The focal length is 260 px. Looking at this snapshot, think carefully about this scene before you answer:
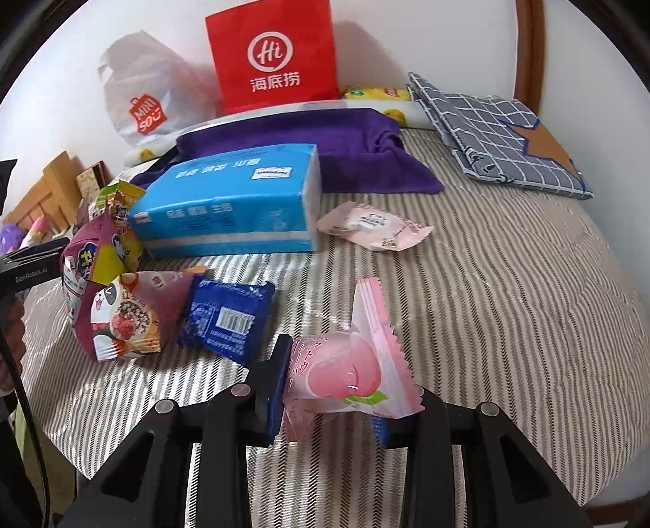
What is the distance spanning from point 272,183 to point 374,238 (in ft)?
0.26

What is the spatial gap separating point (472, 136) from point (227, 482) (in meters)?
0.37

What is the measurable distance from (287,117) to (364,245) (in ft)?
0.99

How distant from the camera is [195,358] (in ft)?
0.45

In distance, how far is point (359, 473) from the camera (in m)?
0.09

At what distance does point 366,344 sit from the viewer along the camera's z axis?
7.5 centimetres

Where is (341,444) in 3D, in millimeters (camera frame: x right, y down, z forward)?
(8, 87, 101)

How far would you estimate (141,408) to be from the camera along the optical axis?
4.39 inches

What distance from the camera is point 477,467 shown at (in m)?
0.04

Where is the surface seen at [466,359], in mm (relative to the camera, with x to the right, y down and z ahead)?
(81, 53, 123)

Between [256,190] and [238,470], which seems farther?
[256,190]

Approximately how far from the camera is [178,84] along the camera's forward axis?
0.35m

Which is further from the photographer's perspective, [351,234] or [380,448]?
[351,234]

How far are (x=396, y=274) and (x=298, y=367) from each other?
10.5 centimetres

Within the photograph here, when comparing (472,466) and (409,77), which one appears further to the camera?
(409,77)

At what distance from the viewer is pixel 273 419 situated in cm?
6.3

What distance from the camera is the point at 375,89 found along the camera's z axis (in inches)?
16.69

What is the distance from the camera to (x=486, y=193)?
0.775ft

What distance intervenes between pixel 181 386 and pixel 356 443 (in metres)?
0.11

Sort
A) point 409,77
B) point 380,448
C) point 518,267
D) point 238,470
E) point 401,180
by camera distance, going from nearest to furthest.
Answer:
point 238,470 < point 380,448 < point 518,267 < point 401,180 < point 409,77

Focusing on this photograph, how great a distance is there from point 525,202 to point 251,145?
0.38 meters

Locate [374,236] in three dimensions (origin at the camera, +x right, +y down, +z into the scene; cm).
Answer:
(3.4, -1.9, 17.6)

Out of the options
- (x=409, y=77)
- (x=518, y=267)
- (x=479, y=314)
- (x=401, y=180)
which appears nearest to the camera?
(x=479, y=314)
